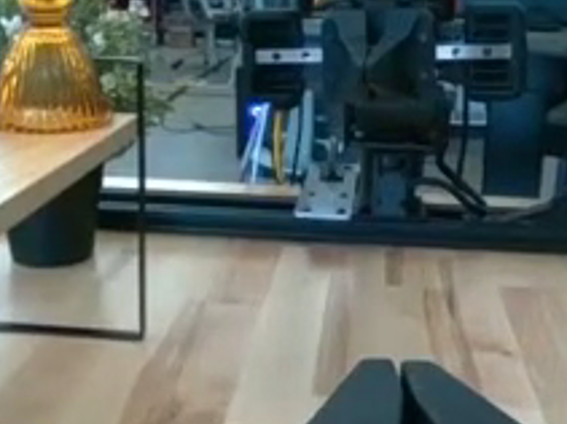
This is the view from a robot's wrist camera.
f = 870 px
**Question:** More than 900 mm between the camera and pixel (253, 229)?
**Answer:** No

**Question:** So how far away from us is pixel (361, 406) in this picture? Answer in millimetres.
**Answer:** The camera is 89 mm from pixel (361, 406).

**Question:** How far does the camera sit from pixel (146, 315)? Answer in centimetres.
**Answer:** Looks like 46.0 cm.

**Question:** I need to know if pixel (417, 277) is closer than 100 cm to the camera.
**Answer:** Yes

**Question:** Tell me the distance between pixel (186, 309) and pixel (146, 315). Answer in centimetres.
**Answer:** Just about 2.2 cm.

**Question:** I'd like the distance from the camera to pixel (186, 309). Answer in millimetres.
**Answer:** Around 470 mm.

